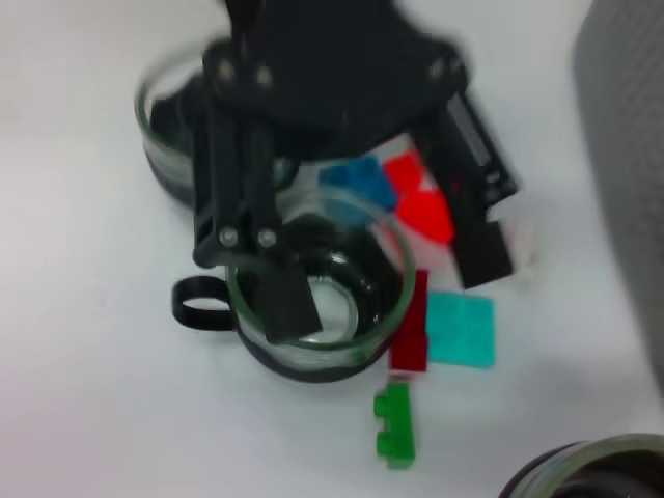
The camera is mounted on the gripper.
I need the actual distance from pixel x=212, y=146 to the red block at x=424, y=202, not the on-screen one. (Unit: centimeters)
16.5 centimeters
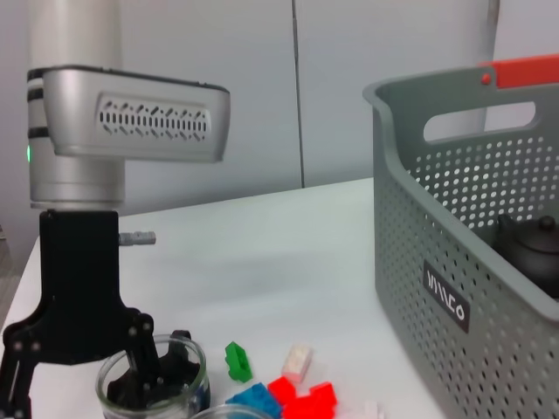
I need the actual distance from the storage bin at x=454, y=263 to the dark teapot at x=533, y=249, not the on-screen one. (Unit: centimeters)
18.8 centimeters
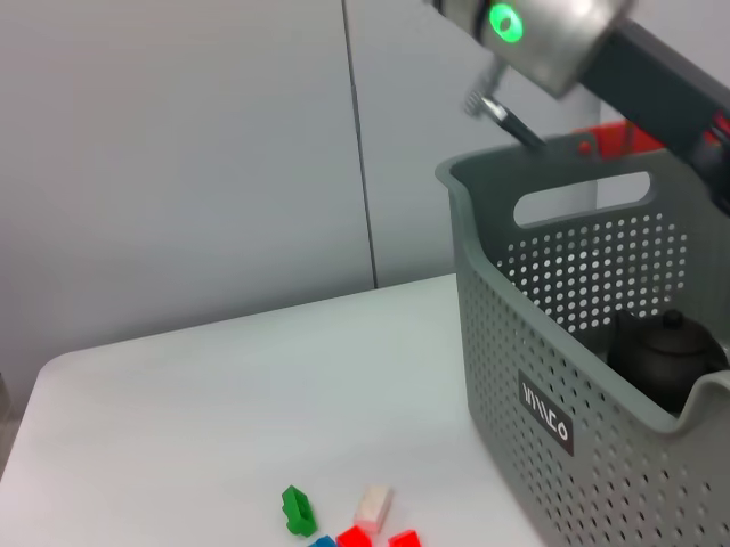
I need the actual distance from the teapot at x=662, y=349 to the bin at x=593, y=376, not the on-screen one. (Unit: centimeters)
23.0 centimeters
